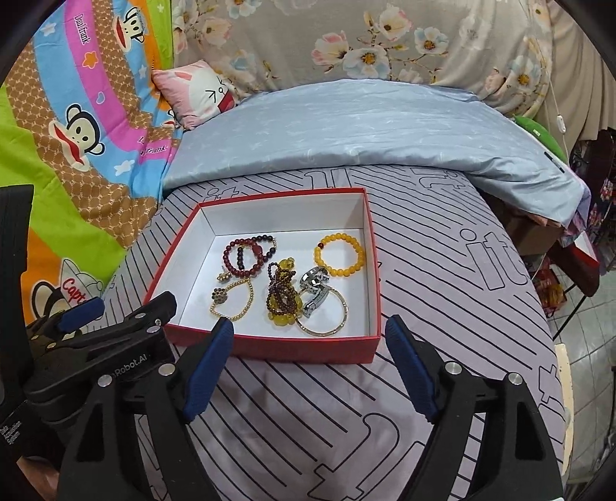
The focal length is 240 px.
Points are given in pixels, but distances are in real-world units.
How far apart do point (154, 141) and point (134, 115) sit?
0.490 ft

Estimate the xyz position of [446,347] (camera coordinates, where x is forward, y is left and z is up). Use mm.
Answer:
(195, -135, -86)

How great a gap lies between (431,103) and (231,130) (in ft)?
2.433

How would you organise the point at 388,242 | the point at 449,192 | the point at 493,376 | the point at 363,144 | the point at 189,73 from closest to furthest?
the point at 493,376
the point at 388,242
the point at 449,192
the point at 363,144
the point at 189,73

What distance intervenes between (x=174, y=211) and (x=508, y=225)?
792mm

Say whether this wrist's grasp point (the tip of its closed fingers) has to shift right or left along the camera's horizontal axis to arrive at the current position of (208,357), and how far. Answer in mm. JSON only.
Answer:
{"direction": "left", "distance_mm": 40}

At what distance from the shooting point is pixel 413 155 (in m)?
0.405

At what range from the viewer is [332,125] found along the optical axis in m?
0.543

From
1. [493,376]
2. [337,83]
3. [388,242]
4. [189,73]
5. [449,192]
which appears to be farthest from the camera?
[337,83]

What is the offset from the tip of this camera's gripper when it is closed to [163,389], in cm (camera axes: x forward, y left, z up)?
(-7.0, 4.9, -0.6)

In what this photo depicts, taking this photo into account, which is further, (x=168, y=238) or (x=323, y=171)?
(x=323, y=171)

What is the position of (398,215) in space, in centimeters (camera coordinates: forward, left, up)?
(32.8, -13.1, 6.4)

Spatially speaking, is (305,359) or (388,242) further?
(388,242)

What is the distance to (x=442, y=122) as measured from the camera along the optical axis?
53.4 centimetres

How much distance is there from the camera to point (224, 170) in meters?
0.467

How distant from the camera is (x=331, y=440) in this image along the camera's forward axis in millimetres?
161

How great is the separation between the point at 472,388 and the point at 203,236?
0.347 metres

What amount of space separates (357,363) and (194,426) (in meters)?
0.177

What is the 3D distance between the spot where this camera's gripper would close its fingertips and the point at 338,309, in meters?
0.124

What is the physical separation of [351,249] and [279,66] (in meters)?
1.098

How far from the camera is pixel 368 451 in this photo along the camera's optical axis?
0.149m

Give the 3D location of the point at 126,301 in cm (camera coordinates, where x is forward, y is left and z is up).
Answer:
(29.4, 29.1, -6.6)

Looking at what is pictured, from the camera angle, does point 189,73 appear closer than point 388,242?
No

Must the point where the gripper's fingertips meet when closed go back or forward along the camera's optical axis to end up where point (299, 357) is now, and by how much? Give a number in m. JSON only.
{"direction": "forward", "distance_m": 0.071}

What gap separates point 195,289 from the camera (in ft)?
0.965

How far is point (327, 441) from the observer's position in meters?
0.161

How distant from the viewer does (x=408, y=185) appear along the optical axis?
37.6 cm
